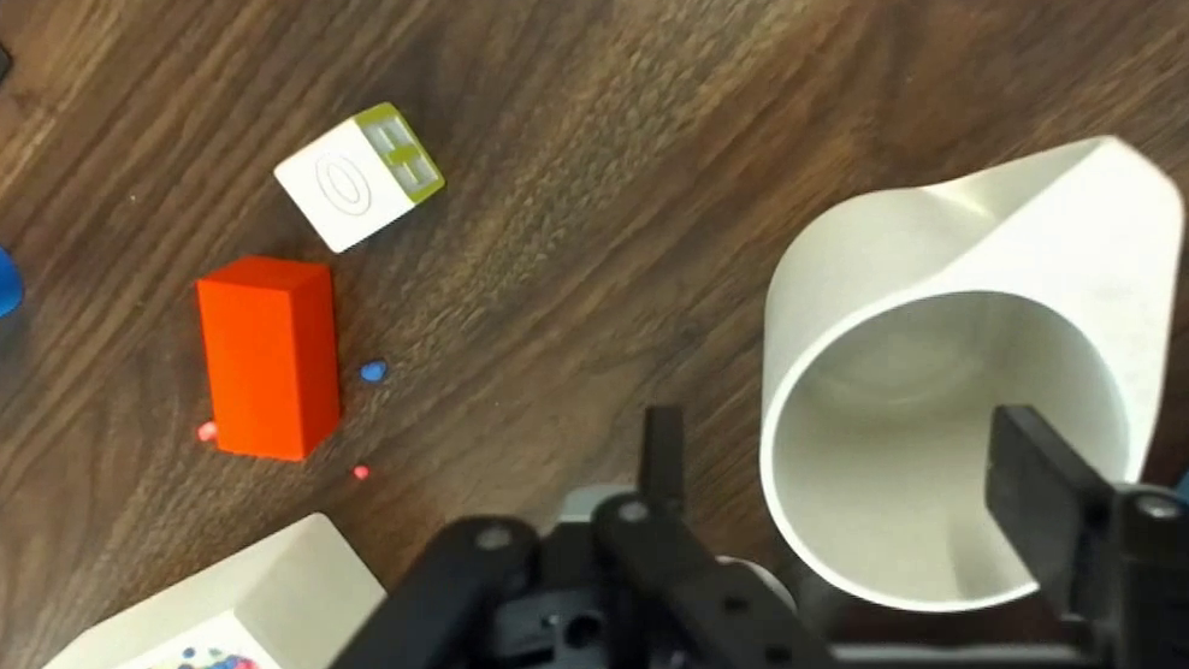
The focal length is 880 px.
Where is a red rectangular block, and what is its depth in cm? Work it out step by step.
Position in the image: (267, 296)
Endpoints: (262, 257), (275, 457)
Size in pixels = √((275 - 262)² + (457 - 257)²) = 200 px
Physical size ≈ 6.8 cm
Depth = focal length · physical size / size in pixels = 880 · 6.8 / 200 = 29.9 cm
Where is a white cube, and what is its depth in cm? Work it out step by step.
Position in the image: (358, 179)
Endpoints: (304, 213), (418, 139)
Size in pixels = √((418 - 304)² + (213 - 139)²) = 136 px
Physical size ≈ 4.2 cm
Depth = focal length · physical size / size in pixels = 880 · 4.2 / 136 = 27.2 cm
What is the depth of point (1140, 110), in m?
0.26
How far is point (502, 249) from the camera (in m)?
0.30
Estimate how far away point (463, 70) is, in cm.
27.5
